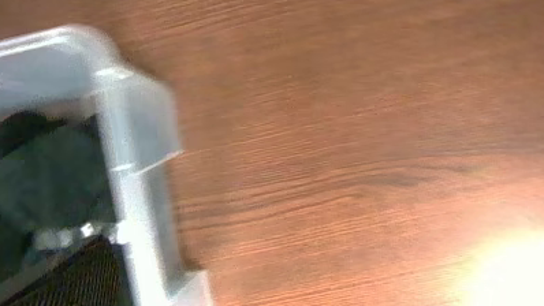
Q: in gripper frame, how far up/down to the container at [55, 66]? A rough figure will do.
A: 3 centimetres down.
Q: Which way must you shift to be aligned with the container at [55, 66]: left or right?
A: Left.
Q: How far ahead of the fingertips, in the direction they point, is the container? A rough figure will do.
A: 21 centimetres.
